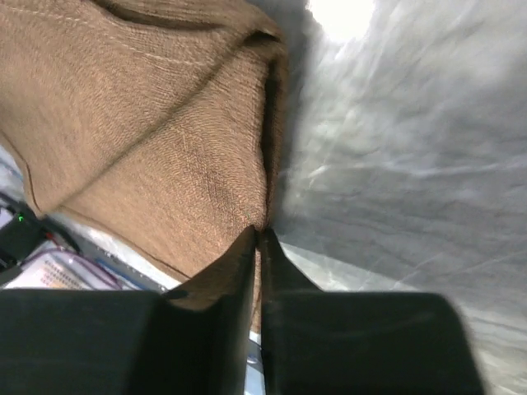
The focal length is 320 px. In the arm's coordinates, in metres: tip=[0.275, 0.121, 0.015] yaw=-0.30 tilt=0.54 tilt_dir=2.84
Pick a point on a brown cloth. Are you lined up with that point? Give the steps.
Brown cloth: pixel (142, 107)
Spot straight below the gripper: (262, 230)
Gap right in the image ≈ -0.052 m
Gap up in the image ≈ 0.052 m
Image right, in the arm's axes = (cos(yaw), sin(yaw)) = (cos(-0.30), sin(-0.30)) = (0.955, -0.296)
Image up, in the arm's axes = (-sin(yaw), cos(yaw)) = (0.296, 0.955)
Move = gap right × image right + gap up × image up = -0.052 × (0.955, -0.296) + 0.052 × (0.296, 0.955) = (-0.034, 0.065) m
New position = tip + move = (0.275, 0.121) + (-0.034, 0.065) = (0.241, 0.186) m
Length of the move = √((-0.034)² + 0.065²) = 0.073 m
Lined up (within 0.02 m)? 0.073 ≥ 0.02, so no
